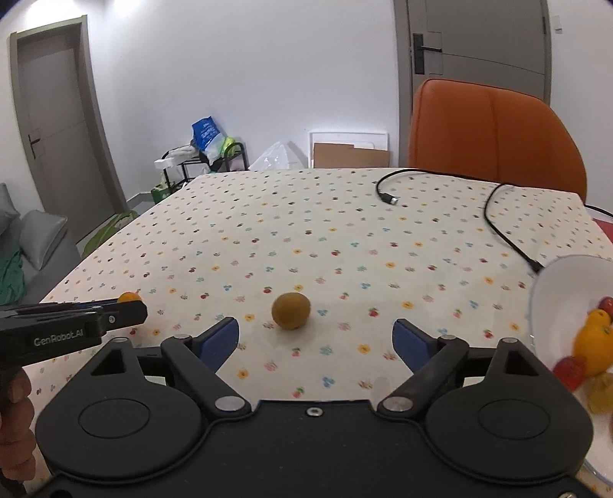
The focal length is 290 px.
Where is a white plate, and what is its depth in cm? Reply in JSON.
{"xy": [556, 310], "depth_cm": 15.1}
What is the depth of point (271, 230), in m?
0.312
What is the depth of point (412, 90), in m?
1.285
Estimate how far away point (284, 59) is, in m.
1.387
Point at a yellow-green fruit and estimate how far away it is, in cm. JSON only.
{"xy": [292, 307], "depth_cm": 19.2}
